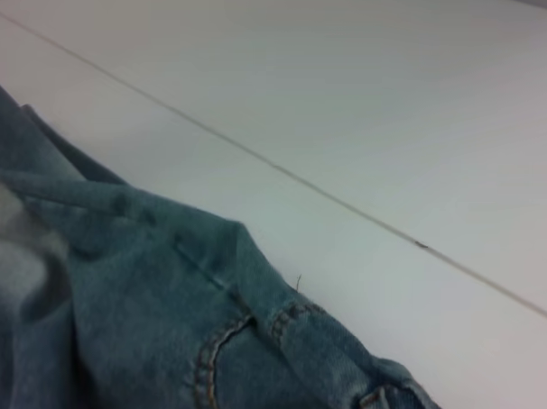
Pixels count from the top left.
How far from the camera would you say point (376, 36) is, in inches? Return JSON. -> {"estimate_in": 28.9}
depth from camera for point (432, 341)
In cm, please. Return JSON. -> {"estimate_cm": 33.6}
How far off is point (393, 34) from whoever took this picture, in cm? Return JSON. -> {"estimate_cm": 74.3}
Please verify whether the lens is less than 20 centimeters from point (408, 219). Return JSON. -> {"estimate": false}
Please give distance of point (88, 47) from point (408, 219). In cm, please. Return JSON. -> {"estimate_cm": 46.6}
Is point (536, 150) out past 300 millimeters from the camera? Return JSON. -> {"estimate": true}
